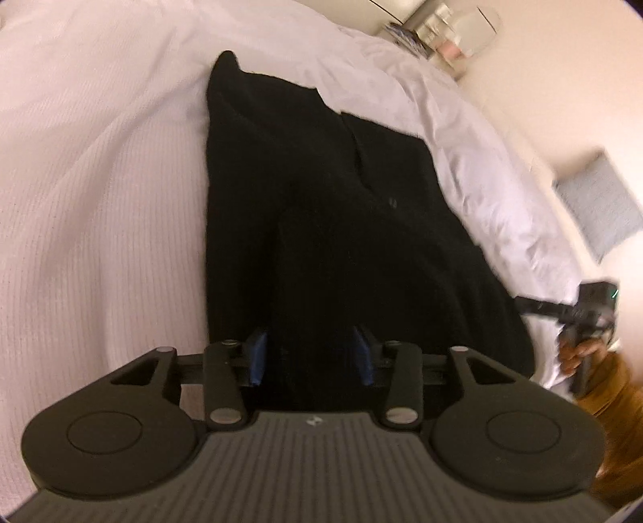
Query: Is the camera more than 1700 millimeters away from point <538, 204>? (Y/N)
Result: N.
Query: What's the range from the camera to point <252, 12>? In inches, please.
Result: Maybe 19.0 inches.
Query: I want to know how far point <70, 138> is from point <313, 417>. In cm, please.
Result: Best guess: 23.5 centimeters.
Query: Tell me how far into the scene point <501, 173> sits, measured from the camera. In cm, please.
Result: I'd say 66.2 centimeters.
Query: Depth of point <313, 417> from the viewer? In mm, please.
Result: 61 millimeters from the camera.
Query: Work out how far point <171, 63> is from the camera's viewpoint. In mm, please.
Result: 259 millimeters from the camera.
